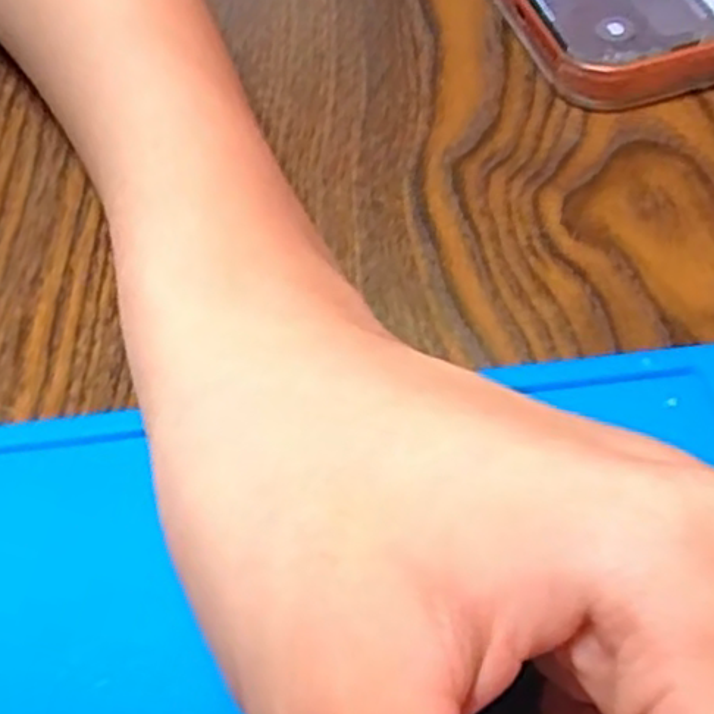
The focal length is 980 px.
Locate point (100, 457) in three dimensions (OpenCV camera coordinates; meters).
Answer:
(-0.048, 0.019, 0.189)

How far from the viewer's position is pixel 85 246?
0.762ft

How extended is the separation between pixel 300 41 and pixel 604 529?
8.05 inches

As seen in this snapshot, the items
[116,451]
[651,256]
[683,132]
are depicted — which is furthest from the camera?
[683,132]

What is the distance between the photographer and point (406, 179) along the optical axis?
0.235 metres

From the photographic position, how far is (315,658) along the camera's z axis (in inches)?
4.25

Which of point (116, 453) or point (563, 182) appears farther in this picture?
point (563, 182)

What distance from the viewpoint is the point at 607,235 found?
21.8cm

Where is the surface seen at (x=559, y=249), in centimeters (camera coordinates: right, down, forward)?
(4.5, -2.4, 21.6)

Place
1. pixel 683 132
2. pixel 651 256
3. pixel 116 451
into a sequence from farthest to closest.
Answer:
pixel 683 132 > pixel 651 256 > pixel 116 451

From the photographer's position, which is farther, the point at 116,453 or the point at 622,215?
the point at 622,215

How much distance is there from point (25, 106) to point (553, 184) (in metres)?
0.140

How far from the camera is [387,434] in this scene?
12.4 cm

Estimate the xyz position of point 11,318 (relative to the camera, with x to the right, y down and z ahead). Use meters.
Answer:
(-0.074, -0.008, 0.218)

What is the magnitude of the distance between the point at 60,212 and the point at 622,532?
0.174 m

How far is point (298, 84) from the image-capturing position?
0.865 feet

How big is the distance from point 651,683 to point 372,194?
15.3 centimetres

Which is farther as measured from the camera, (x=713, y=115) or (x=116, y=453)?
(x=713, y=115)

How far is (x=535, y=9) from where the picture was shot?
25.8 centimetres

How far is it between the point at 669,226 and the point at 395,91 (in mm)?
82

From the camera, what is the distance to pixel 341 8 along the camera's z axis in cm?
28.4

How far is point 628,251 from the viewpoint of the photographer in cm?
21.4
